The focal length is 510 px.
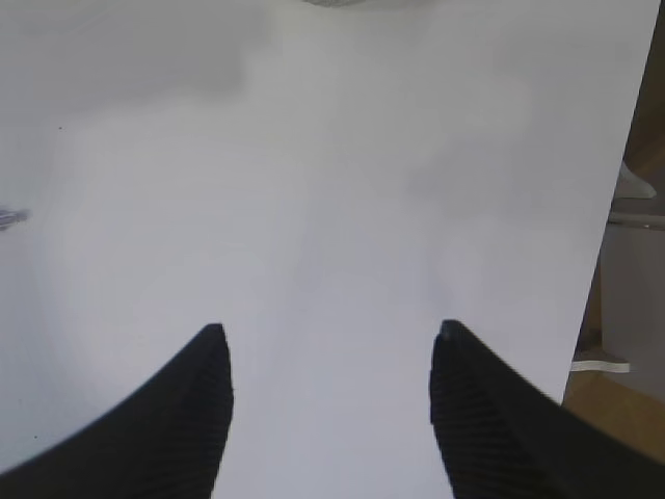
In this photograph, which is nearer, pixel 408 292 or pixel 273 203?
pixel 273 203

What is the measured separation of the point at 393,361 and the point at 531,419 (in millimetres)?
304

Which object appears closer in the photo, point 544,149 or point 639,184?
point 544,149

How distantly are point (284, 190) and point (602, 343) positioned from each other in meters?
1.567

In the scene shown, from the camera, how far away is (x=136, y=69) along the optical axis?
0.293 m

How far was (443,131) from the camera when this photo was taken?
14.58 inches

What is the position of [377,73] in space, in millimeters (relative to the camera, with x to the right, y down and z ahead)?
(29, -106, 347)

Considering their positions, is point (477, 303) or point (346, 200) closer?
point (346, 200)

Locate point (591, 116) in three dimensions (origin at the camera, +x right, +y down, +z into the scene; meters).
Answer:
(0.211, -0.093, 0.423)

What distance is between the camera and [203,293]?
0.319 meters

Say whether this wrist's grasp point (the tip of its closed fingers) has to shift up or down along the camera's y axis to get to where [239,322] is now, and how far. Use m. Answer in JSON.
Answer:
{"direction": "down", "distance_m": 0.035}

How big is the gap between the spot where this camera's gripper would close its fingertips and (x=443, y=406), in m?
0.030

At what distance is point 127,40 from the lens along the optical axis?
29.0cm

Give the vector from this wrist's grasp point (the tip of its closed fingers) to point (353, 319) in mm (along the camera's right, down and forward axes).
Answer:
(15, 38, 238)

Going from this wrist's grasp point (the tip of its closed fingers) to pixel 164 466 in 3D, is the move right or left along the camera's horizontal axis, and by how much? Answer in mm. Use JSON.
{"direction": "left", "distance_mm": 24}

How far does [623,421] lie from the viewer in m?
1.786

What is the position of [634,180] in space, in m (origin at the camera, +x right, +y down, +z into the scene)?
(0.948, -0.155, 1.628)

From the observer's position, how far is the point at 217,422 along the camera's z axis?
10.5cm

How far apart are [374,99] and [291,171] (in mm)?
77

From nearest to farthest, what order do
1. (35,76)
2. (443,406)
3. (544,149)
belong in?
(443,406) → (35,76) → (544,149)

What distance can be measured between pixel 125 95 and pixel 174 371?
0.791 ft

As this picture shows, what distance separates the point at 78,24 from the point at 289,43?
11.9 centimetres

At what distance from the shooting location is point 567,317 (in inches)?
17.19

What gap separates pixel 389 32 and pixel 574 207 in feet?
0.700

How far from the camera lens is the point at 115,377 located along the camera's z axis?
305mm

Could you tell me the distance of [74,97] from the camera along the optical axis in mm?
283

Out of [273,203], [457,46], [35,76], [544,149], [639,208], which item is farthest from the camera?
[639,208]
